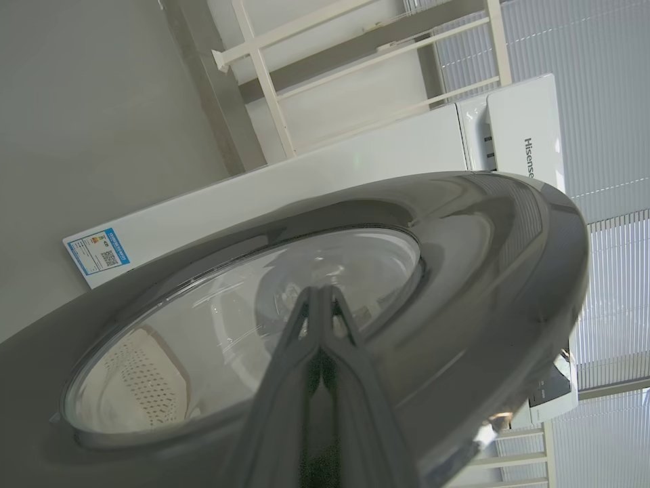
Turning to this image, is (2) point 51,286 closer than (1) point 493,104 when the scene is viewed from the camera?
No

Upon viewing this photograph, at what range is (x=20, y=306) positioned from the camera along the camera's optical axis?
19.00 inches

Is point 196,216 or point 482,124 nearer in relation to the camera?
point 482,124

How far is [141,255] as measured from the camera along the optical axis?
0.551 m

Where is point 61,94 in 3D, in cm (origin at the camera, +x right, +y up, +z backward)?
(-50.8, 28.7, -61.1)

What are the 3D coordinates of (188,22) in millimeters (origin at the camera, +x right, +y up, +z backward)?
(-391, 634, -912)

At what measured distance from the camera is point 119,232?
543 millimetres

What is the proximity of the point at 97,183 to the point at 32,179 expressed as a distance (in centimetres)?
11.9

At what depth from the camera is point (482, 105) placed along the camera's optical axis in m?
0.393

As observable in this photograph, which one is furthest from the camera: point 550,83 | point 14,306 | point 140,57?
point 140,57

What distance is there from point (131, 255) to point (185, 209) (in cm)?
14.6

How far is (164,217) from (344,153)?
300 mm

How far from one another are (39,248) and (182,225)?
245mm

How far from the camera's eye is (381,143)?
1.391ft

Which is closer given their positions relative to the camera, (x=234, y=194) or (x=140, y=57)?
(x=234, y=194)

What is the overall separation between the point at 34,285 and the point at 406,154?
23.48 inches

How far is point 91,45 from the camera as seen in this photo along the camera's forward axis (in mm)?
687

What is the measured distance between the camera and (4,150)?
19.73 inches

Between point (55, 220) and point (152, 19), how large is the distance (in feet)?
2.220

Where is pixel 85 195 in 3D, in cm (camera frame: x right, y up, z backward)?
(-45.6, 9.2, -61.9)

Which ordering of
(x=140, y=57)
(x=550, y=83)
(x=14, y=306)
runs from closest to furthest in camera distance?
(x=550, y=83)
(x=14, y=306)
(x=140, y=57)

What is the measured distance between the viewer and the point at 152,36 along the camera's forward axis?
34.51 inches

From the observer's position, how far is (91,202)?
629 mm
